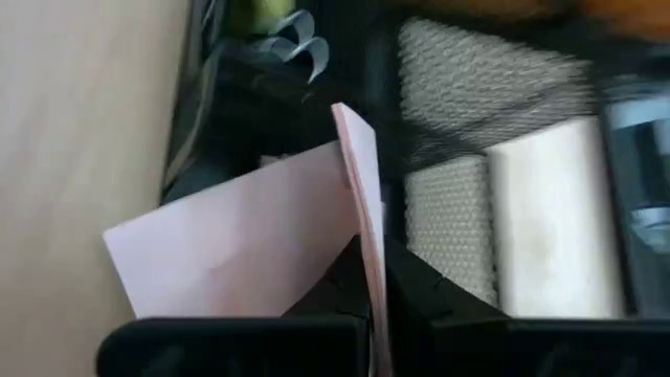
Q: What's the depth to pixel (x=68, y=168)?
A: 3.8 inches
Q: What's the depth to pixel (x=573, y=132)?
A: 12.7 inches
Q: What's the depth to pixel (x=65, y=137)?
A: 3.8 inches
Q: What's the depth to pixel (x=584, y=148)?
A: 13.1 inches
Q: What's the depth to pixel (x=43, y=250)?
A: 3.5 inches
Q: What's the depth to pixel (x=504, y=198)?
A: 9.0 inches
